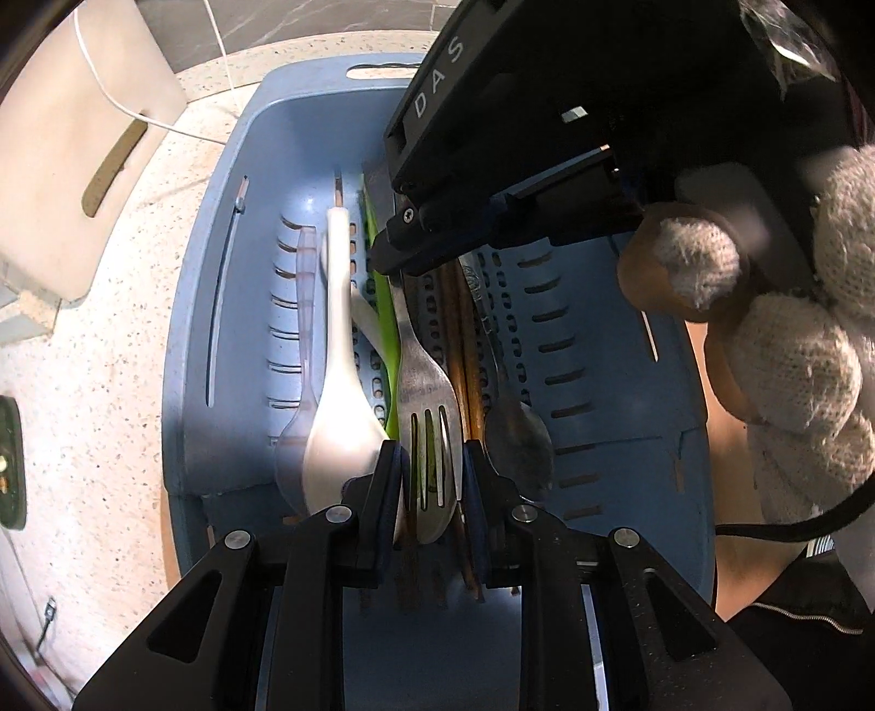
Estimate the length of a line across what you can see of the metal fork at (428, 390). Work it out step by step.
Real size: about 2.3 cm
Opposite edges: (393, 395), (451, 387)
Size in the image = sqrt((451 - 393)^2 + (395 - 387)^2) = 59 px
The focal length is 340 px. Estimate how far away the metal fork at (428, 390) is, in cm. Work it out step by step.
Depth = focal length * real size / size in the image = 340 * 2.3 / 59 = 13.3 cm
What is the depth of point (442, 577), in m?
0.134
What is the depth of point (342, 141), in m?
0.157
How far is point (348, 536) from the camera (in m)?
0.073
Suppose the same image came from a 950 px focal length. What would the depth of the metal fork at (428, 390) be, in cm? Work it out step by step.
Depth = focal length * real size / size in the image = 950 * 2.3 / 59 = 37.0 cm
